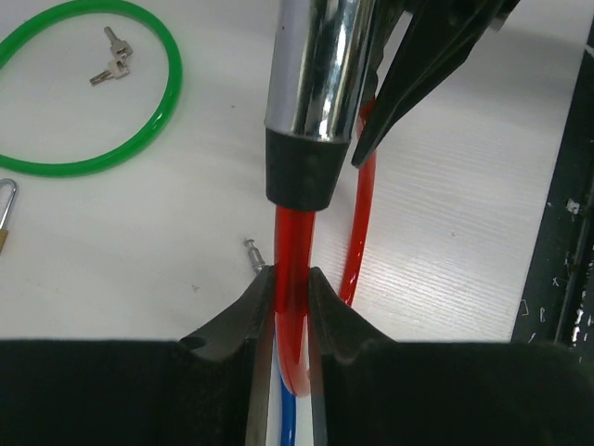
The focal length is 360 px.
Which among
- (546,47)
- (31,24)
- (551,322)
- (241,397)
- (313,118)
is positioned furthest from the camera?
(31,24)

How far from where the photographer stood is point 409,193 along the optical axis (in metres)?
0.32

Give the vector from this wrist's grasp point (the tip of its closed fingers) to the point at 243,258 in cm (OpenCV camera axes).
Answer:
(-4.5, 0.8, 16.9)

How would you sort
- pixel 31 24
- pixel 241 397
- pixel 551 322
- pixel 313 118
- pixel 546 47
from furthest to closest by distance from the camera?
pixel 31 24, pixel 546 47, pixel 551 322, pixel 313 118, pixel 241 397

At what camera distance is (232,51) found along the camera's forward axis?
351 millimetres

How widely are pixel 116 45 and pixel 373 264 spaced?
33.0 centimetres

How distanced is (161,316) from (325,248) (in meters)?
0.16

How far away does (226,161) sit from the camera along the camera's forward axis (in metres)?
0.33

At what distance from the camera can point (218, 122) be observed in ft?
1.12

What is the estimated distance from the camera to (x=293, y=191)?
104mm

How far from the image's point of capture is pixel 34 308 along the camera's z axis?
0.32 metres

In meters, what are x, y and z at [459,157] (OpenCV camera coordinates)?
(0.143, -0.063, 0.321)

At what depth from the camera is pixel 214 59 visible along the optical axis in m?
0.35

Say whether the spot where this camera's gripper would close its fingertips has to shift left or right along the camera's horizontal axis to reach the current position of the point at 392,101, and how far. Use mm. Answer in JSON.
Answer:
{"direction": "right", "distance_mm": 42}

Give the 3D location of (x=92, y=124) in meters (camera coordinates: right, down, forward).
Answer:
(-0.202, -0.100, 0.348)

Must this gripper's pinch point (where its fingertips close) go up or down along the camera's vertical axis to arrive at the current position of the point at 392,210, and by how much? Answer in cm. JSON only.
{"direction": "up", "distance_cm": 3.4}

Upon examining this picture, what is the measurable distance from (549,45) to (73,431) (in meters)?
0.44

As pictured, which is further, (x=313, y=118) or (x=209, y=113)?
(x=209, y=113)

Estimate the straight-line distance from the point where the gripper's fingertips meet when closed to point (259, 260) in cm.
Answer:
16.4

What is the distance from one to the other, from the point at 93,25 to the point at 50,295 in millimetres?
273

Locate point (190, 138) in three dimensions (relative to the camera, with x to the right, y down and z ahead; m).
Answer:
(-0.103, -0.084, 0.339)

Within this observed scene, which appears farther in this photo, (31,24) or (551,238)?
(31,24)

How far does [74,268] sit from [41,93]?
182mm

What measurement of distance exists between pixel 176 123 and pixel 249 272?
159mm

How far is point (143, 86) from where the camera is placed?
1.152 ft

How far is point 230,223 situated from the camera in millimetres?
324

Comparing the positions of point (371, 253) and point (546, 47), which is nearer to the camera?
point (371, 253)
